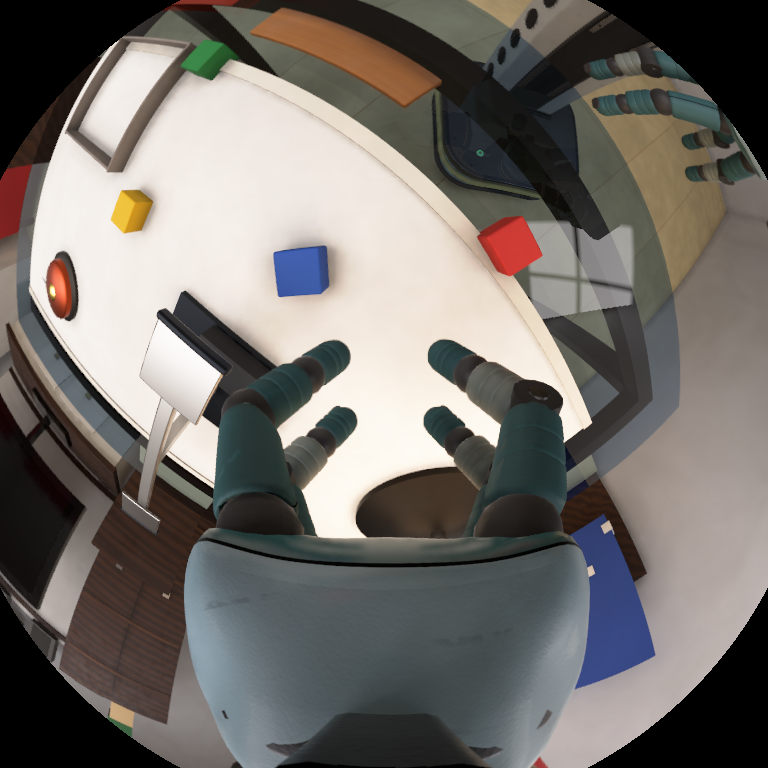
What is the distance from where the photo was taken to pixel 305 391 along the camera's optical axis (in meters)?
0.091

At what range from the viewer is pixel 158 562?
624mm

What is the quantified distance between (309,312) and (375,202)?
0.353 ft

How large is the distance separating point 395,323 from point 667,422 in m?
1.265

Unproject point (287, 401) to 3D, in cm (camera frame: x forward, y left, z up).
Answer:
(8.4, 3.3, -0.6)

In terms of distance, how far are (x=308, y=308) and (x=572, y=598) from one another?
0.234 m

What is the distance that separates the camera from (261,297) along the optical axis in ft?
0.679

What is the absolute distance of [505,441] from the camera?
0.199 ft

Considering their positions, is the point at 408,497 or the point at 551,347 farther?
the point at 408,497

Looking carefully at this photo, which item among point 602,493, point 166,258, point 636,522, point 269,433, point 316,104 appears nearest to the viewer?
point 269,433

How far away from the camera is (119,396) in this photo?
0.273 metres

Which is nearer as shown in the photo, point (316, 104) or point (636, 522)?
point (316, 104)

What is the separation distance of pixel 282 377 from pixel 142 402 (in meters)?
0.382

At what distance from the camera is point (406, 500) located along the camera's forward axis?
32.9 centimetres

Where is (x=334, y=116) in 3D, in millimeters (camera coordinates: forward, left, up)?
(123, 38, 205)

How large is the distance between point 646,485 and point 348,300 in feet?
3.954

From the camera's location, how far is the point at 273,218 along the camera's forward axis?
0.560ft

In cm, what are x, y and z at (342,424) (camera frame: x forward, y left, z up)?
(12.6, 2.0, -2.0)

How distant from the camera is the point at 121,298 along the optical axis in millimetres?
193

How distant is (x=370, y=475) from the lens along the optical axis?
1.074ft

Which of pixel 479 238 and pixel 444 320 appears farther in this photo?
pixel 444 320

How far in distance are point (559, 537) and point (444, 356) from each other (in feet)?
0.271

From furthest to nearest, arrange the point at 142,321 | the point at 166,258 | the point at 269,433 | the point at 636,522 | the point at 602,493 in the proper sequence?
the point at 602,493
the point at 636,522
the point at 142,321
the point at 166,258
the point at 269,433
